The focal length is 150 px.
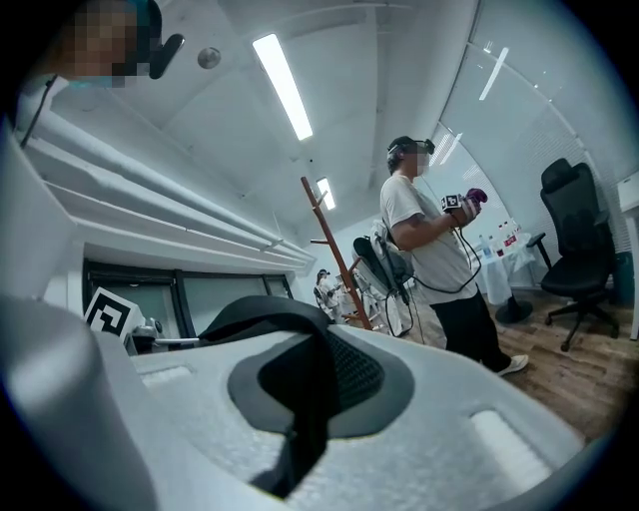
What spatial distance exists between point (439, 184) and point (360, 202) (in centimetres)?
284.8

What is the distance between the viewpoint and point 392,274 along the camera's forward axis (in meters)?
0.760

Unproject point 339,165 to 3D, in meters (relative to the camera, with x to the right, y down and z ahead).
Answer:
(0.417, -2.040, 3.206)

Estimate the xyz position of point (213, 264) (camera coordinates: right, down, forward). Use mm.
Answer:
(-1304, 144, 1582)

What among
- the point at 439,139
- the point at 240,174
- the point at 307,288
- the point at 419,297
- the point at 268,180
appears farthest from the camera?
the point at 307,288

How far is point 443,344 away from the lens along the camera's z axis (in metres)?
1.266

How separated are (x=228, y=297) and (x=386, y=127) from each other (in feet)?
14.139

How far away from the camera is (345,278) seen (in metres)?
0.699

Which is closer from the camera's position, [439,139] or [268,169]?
[439,139]

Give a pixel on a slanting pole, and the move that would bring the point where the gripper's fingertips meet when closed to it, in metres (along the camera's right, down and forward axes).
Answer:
(334, 252), offset (0.070, -0.058, 0.621)

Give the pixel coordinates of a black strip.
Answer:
(316,395)

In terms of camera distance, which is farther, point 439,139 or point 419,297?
point 419,297

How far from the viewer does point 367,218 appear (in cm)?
466.5

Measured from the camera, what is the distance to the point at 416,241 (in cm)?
57.2

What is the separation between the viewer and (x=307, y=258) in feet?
13.710

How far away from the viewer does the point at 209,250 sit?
1.546 m

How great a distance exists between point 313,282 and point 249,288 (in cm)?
252.5

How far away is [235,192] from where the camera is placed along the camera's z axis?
2.515 m

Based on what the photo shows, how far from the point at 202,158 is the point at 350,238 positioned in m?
4.158
